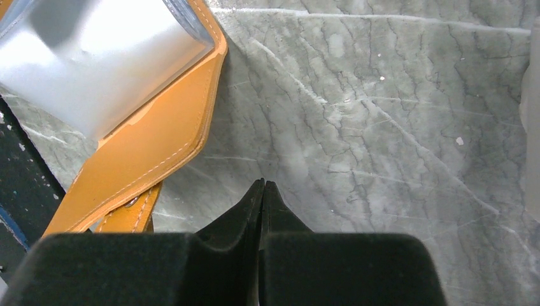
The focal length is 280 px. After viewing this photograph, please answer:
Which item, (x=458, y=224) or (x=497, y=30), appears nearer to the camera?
(x=497, y=30)

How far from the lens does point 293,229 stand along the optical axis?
0.267ft

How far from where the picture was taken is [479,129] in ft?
0.415

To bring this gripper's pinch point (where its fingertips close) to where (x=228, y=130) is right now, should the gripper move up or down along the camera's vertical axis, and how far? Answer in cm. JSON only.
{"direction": "up", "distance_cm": 3.0}

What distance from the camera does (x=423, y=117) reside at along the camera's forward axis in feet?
0.424

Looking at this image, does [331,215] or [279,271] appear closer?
[279,271]

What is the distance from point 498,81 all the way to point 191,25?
0.135m

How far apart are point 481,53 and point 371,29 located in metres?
0.046

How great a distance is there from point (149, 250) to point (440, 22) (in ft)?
0.435

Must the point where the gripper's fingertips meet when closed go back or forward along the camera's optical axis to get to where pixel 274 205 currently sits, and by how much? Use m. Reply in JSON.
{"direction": "back", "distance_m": 0.046}

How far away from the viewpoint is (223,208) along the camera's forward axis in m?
0.175

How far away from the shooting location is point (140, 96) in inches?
5.47

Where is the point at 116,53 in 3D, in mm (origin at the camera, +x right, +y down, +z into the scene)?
(-71, -44, 123)

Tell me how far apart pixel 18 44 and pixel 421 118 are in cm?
18.5

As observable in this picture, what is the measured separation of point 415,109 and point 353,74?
3.4 centimetres

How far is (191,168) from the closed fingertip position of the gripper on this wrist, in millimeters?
49

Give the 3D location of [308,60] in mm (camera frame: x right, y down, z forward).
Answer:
(16, -43, 129)

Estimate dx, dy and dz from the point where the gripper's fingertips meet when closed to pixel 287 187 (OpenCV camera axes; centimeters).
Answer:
(1.3, 0.2, 1.0)

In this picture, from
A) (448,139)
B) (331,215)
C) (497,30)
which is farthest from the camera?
(331,215)

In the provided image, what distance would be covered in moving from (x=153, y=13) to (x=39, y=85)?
0.070 metres

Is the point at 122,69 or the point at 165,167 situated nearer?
the point at 165,167

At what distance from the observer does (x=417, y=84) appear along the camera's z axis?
12.4 centimetres

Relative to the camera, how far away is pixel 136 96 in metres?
0.139

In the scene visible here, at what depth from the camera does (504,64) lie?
0.114m

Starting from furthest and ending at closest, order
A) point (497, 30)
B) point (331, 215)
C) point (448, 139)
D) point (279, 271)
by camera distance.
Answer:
point (331, 215), point (448, 139), point (497, 30), point (279, 271)

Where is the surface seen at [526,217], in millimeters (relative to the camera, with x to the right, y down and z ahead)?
(128, 34, 139)

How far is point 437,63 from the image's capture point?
0.390ft
